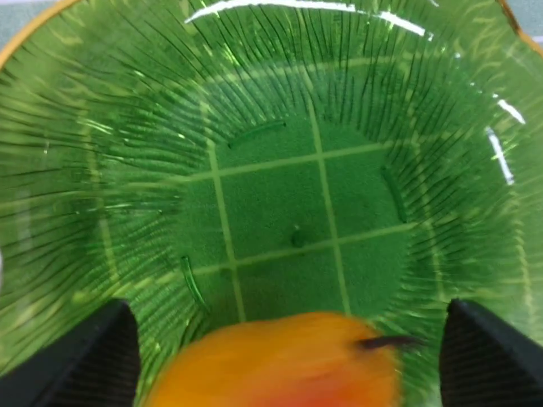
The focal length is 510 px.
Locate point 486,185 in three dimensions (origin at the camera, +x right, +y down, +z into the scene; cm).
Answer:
(9.9, -0.8, 23.4)

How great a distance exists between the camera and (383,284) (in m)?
0.229

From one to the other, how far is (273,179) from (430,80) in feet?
0.281

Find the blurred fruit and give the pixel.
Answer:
(279, 362)

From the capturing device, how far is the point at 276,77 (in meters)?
0.217

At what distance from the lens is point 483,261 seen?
229 mm

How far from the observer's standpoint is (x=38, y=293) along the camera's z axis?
183mm

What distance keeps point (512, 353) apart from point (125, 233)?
6.00 inches

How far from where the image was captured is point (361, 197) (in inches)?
8.99

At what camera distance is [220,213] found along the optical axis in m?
0.213

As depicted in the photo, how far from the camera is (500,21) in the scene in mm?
207

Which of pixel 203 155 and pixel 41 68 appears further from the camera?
pixel 203 155

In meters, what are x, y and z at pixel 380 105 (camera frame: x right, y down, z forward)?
(0.049, -0.044, 0.231)

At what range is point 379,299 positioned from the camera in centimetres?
22.9

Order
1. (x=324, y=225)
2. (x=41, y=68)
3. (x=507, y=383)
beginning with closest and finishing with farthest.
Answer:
(x=507, y=383) < (x=41, y=68) < (x=324, y=225)

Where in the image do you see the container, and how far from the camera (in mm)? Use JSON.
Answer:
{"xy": [426, 170], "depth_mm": 236}

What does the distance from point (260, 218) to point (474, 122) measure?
4.29 inches

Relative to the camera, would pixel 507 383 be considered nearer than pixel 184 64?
Yes

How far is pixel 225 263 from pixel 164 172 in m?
0.045
